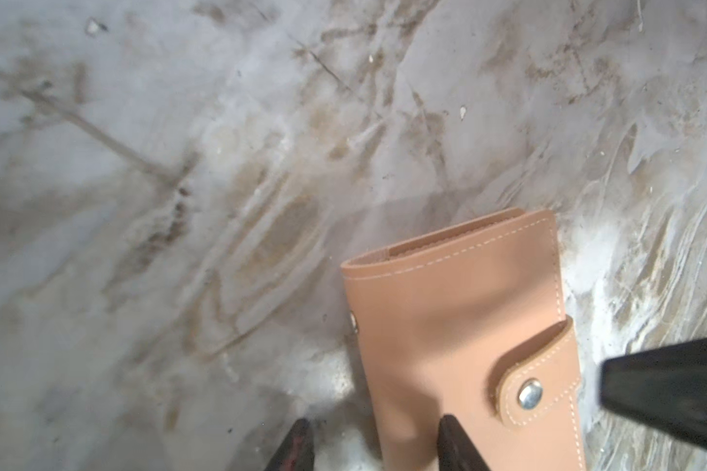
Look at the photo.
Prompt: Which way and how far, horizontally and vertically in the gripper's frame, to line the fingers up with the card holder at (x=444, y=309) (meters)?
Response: 0.019 m to the right, 0.035 m up

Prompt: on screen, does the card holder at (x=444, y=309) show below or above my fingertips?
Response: above

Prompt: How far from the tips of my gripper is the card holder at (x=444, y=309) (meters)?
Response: roughly 0.040 m

